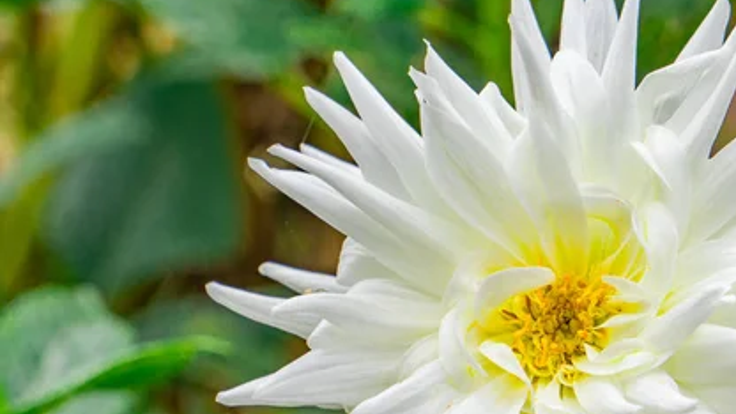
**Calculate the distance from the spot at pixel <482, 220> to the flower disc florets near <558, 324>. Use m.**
Estimated: 0.023 meters.

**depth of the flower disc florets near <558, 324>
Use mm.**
I'd estimate 319 millimeters.

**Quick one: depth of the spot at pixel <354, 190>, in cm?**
Depth: 30.0 centimeters.

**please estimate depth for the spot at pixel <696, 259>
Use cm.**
Depth: 30.3 centimeters.

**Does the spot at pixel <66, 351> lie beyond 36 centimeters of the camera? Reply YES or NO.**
YES

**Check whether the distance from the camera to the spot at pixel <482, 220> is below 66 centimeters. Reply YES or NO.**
YES

